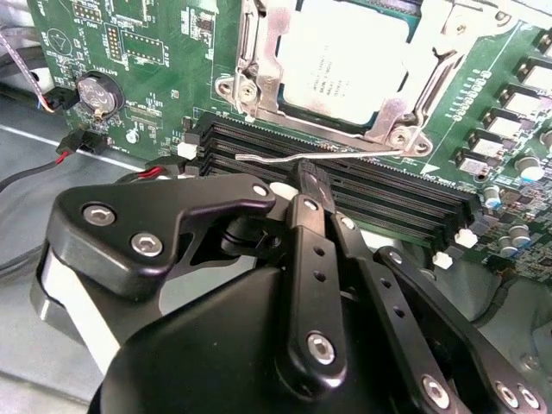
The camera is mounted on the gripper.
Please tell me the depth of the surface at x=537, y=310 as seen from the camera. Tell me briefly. The camera is 18.5 centimetres from the surface at x=537, y=310.
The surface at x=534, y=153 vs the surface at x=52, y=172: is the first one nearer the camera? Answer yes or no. yes
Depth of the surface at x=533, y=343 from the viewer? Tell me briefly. The surface at x=533, y=343 sits about 16.9 centimetres away.
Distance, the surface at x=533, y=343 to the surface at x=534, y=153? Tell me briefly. Somewhere around 9.7 centimetres.
